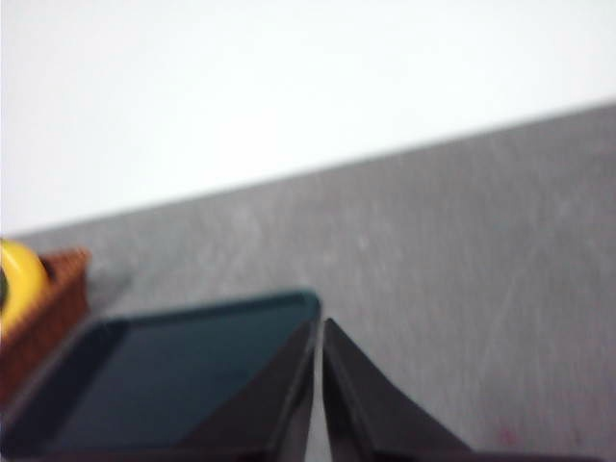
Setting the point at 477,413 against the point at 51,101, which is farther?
the point at 51,101

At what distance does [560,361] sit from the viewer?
28.8cm

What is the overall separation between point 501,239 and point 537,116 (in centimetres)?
32.9

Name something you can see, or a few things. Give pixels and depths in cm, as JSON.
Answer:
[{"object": "black tray", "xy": [164, 385], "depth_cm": 37.0}]

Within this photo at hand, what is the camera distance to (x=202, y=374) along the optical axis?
36.9cm

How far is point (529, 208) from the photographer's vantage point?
46.1 cm

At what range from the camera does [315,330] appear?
0.380 m

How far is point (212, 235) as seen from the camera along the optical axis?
2.059 feet

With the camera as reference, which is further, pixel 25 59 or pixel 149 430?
pixel 25 59

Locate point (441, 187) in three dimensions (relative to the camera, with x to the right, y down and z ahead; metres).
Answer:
(0.162, -0.055, 0.559)

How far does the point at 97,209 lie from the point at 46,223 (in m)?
0.122

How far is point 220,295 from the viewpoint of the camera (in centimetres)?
47.4

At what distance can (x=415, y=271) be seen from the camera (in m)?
0.417

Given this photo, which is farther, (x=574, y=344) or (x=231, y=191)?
(x=231, y=191)

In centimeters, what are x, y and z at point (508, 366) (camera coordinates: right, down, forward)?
(13.1, 9.3, 29.5)

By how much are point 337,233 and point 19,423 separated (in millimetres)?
361

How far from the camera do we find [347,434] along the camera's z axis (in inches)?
3.23

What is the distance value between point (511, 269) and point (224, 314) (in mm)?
274
